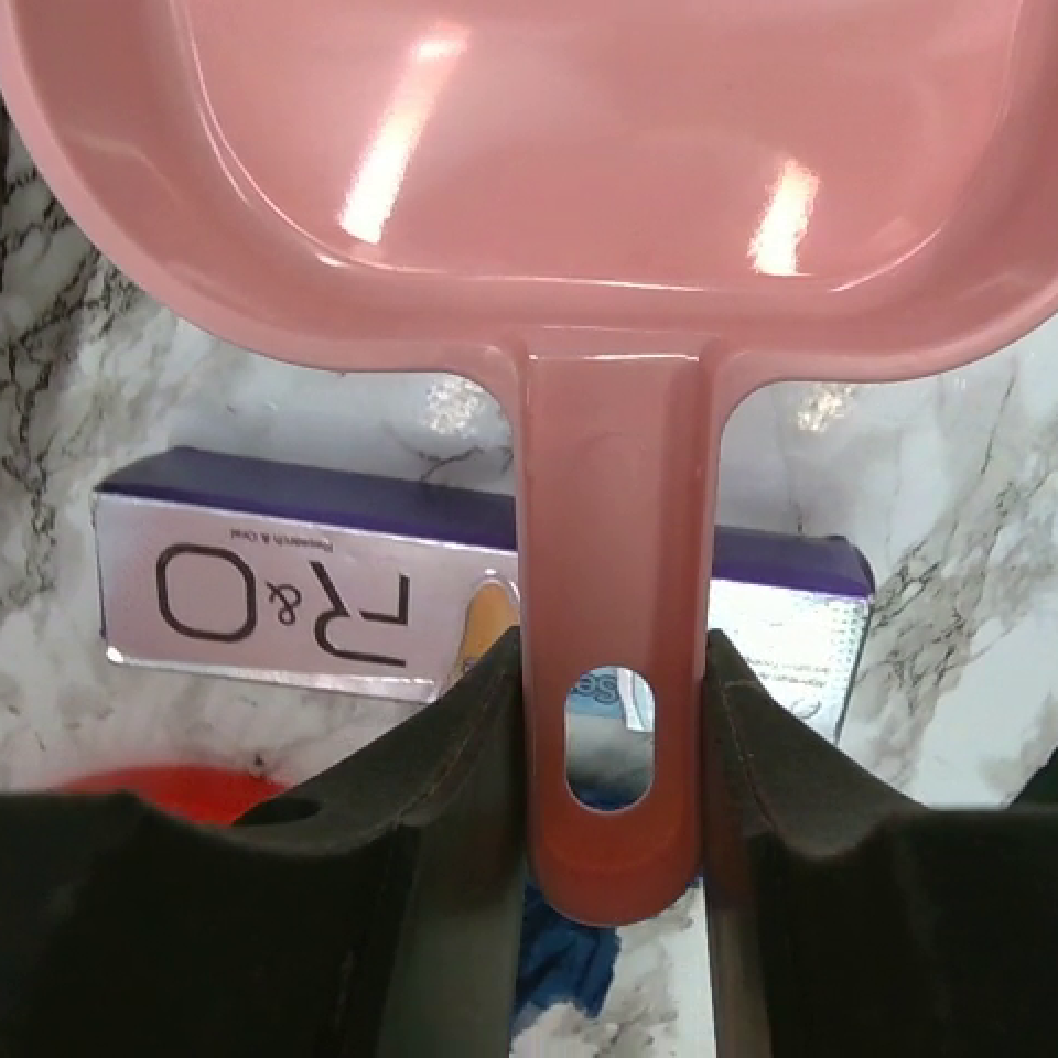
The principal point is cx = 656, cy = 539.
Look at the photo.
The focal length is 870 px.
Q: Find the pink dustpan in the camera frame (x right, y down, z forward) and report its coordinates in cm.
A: (-0.4, -4.8, 12.8)
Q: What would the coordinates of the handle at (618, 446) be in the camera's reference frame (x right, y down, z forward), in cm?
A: (-0.5, -1.2, 10.7)
